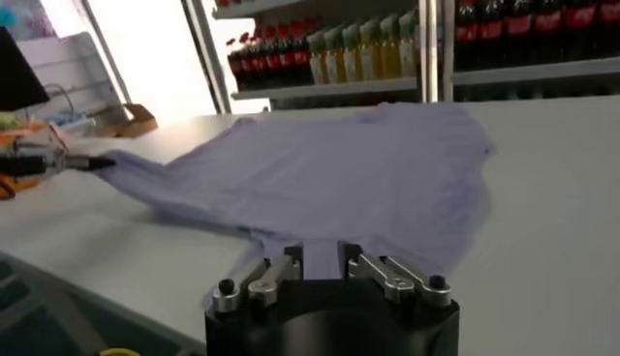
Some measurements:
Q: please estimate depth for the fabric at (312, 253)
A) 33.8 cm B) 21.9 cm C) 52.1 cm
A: A) 33.8 cm
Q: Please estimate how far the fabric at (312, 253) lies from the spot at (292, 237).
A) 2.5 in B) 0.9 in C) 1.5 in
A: C) 1.5 in
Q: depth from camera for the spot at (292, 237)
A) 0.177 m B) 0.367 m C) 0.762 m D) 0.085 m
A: B) 0.367 m
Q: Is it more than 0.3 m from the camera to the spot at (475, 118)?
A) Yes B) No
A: A) Yes
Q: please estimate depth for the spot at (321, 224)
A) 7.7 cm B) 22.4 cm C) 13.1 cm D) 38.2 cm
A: D) 38.2 cm
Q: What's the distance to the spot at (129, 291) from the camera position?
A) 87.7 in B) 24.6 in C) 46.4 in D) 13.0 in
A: D) 13.0 in
